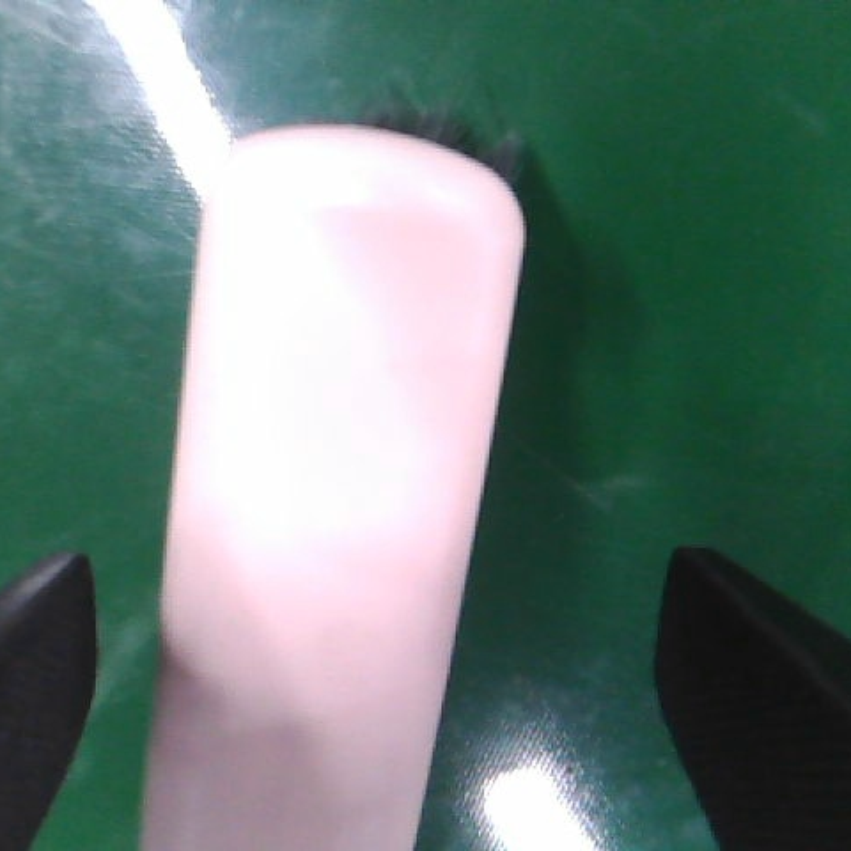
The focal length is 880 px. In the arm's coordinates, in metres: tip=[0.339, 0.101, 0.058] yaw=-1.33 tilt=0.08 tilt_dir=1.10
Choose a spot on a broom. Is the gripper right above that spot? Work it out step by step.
Broom: pixel (335, 499)
Spot straight below the gripper: (378, 618)
Offset right in the picture ≈ -0.006 m
Offset up in the picture ≈ 0.022 m
Picture right, in the arm's axes = (cos(yaw), sin(yaw)) = (cos(-1.33), sin(-1.33)) = (0.238, -0.971)
Picture up, in the arm's axes = (-sin(yaw), cos(yaw)) = (0.971, 0.238)
Move = offset right * picture right + offset up * picture up = -0.006 * (0.238, -0.971) + 0.022 * (0.971, 0.238) = (0.020, 0.011) m
New position = tip + move = (0.339, 0.101) + (0.020, 0.011) = (0.359, 0.112) m
Distance to move = sqrt(0.020^2 + 0.011^2) = 0.023 m
Lined up (within 0.02 m)? 0.023 >= 0.02, so no
